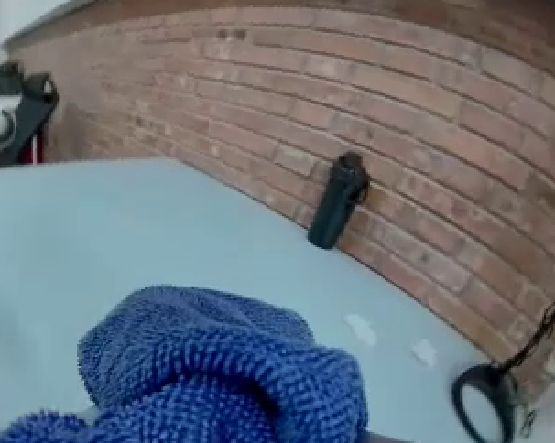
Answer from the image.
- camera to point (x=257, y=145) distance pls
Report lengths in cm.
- 78.0 centimetres
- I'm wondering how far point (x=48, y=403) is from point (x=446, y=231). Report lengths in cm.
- 69.5 centimetres
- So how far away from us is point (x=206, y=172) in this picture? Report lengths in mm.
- 899 millimetres
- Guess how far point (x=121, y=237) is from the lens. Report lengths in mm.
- 414 millimetres
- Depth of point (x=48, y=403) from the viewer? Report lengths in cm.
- 14.9 centimetres
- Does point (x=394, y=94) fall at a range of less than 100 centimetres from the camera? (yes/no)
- Yes
